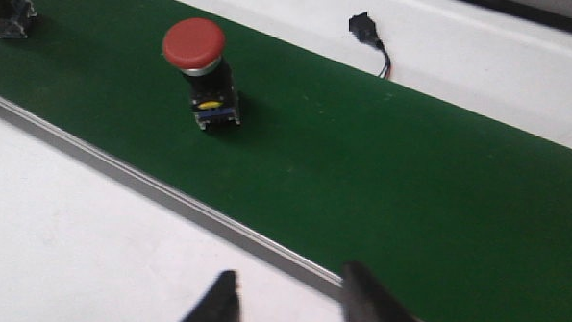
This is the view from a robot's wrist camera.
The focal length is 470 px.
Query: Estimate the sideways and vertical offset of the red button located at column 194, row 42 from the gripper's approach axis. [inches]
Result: 2.2 left / 1.8 up
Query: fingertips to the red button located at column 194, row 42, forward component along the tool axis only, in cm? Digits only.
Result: 17.5
